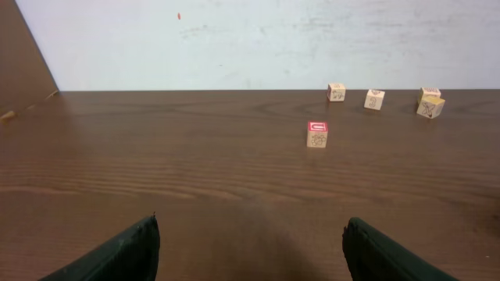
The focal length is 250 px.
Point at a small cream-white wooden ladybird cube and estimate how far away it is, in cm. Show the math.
Pixel: (316, 127)
Endpoints: (317, 122), (317, 147)
Size in the image = 147 - 122 = 25 px
Real size ≈ 4.0 cm
Distance from the camera = focal length · real size / size in the image = 250 · 4.0 / 25 = 40.0 cm
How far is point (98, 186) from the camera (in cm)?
35.0
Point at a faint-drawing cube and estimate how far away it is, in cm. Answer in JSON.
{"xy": [427, 92], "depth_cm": 48.7}
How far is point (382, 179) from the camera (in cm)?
33.9
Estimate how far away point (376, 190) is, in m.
0.323
